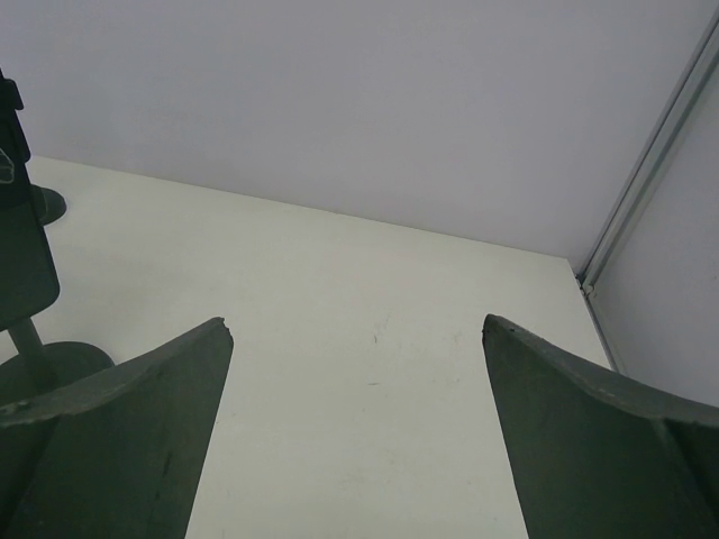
When pixel (124, 357) and pixel (108, 34) are compared by camera distance, the farther is pixel (108, 34).
Along the camera's viewing axis, pixel (79, 229) is 24.5 inches out.
Between pixel (114, 100) and pixel (192, 345), the one closer to the camera is pixel (192, 345).
Pixel (396, 263) lies at roughly 25.8 inches from the camera.
Seen from the camera, pixel (622, 190) lies at a depth of 26.1 inches.
Between pixel (622, 190) and pixel (79, 229), the distance is 31.7 inches.
